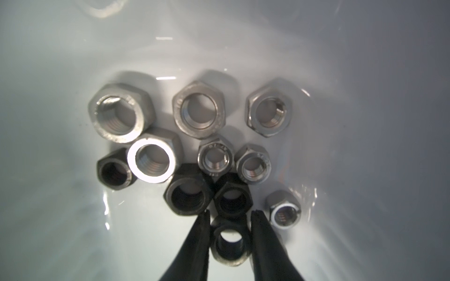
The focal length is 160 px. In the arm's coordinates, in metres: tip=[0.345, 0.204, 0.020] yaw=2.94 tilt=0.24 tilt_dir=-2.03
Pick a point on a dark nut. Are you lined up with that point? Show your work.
Dark nut: at (230, 259)
Where the gripper would land: (224, 227)
Gap right in the image ~ 0.002 m
Gap up in the image ~ -0.004 m
Image right, in the arm's axes = (cos(yaw), sin(yaw)) = (cos(2.94), sin(2.94)) = (-0.980, 0.200)
Image up, in the arm's axes = (-sin(yaw), cos(yaw)) = (-0.200, -0.980)
Move = gap right * image right + gap up * image up = 0.002 * (-0.980, 0.200) + (-0.004) * (-0.200, -0.980) = (-0.001, 0.004) m
Goal = tip + move = (0.345, 0.204) + (-0.001, 0.004) = (0.344, 0.208) m
Length of the move = sqrt((-0.001)**2 + 0.004**2) = 0.004 m
Lined up (within 0.02 m)? 0.004 < 0.02, so yes
